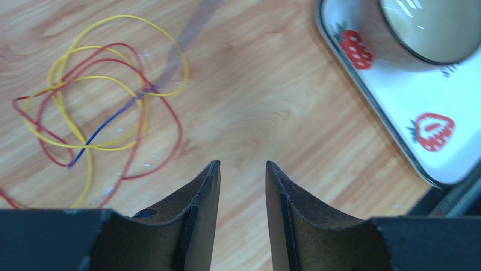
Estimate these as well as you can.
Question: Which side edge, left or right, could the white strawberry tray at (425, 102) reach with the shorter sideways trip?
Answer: right

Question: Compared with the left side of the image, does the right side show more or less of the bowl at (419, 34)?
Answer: more

